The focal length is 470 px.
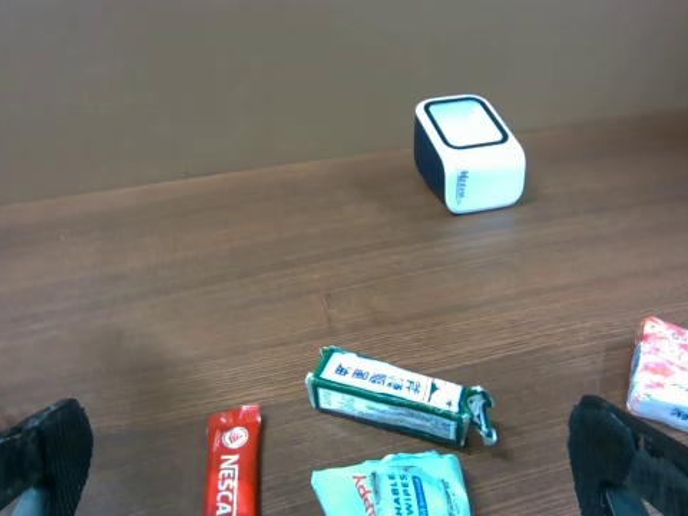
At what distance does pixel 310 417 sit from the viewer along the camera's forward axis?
0.955 ft

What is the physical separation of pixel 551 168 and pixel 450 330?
317 millimetres

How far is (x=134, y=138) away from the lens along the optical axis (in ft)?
1.824

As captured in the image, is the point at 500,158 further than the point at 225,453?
Yes

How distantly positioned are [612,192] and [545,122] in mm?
205

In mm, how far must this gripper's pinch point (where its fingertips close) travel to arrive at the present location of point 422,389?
181

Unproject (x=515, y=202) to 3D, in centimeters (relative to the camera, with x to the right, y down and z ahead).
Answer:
(18.2, -5.9, 50.0)

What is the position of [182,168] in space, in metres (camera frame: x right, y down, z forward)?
(-0.207, -0.115, 0.591)

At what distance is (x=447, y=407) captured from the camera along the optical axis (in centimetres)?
25.4

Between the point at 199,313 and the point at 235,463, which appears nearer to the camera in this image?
the point at 235,463

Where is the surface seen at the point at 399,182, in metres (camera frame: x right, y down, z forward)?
(0.064, -0.088, 0.550)

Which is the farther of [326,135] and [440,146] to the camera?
[326,135]

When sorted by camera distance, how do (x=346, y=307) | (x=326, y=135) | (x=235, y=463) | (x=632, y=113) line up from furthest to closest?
(x=632, y=113) > (x=326, y=135) > (x=346, y=307) > (x=235, y=463)

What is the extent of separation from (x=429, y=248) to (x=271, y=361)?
0.619ft

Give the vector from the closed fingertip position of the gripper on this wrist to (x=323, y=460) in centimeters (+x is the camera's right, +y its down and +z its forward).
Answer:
(-0.9, 8.3, 17.2)

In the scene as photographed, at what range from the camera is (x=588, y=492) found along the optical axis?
0.285 feet

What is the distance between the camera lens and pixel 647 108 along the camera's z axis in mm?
699

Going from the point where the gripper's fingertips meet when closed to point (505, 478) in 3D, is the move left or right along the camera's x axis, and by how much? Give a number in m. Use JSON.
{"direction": "right", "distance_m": 0.091}

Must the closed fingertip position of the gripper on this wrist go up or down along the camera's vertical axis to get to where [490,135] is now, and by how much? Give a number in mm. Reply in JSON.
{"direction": "up", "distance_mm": 160}

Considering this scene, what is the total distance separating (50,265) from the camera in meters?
0.443

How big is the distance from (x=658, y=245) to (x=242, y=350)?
1.243 ft

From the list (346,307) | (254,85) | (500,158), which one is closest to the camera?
(346,307)

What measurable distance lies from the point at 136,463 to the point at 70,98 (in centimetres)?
43.4

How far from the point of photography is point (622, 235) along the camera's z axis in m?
0.442

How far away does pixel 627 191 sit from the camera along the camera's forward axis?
1.678 feet

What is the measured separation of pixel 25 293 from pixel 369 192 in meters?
0.356

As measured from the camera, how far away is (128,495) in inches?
9.97
